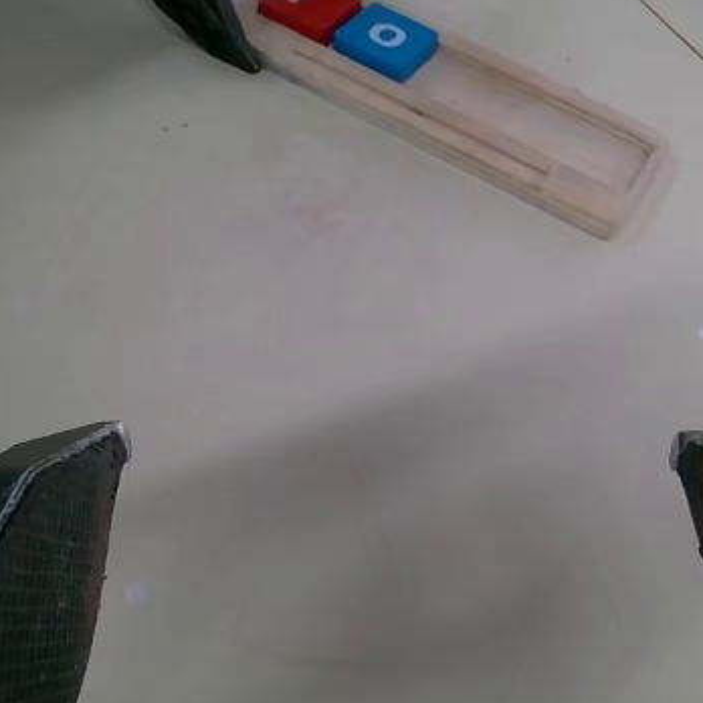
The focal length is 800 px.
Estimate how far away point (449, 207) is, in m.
0.270
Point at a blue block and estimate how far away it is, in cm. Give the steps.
Location: (386, 41)
Edge pixels: (348, 22), (427, 62)
Apparent size = sqrt((427 - 348)^2 + (62 - 22)^2) = 89 px
Real size ≈ 3.4 cm
Depth = focal length * real size / apparent size = 800 * 3.4 / 89 = 30.6 cm
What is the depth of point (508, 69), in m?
0.309
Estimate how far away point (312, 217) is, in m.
0.263
